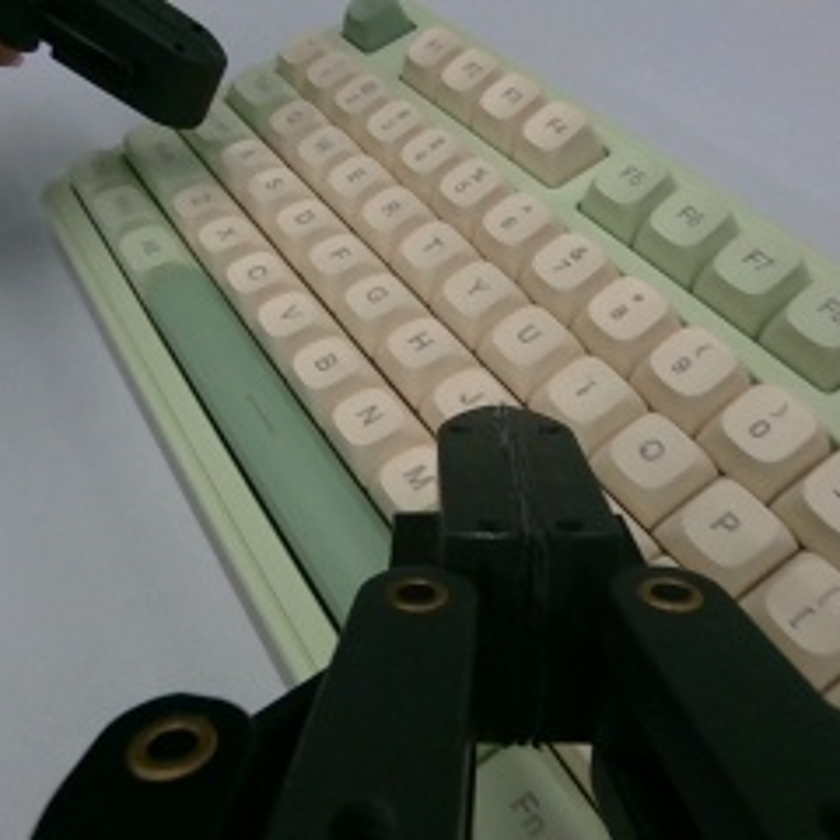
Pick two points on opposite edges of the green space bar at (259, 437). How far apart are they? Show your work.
Real span ≈ 1.7 cm
Edges: (233, 454), (301, 411)
Span in the image = sqrt((301 - 233)^2 + (454 - 411)^2) = 80 px
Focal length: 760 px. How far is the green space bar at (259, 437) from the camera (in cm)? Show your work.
Depth = focal length * real span / span in the image = 760 * 1.7 / 80 = 16.1 cm
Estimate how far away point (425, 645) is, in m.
0.061
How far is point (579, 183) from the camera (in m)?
0.193
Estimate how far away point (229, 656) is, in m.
0.162
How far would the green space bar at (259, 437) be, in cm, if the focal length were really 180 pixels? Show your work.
Depth = focal length * real span / span in the image = 180 * 1.7 / 80 = 3.8 cm
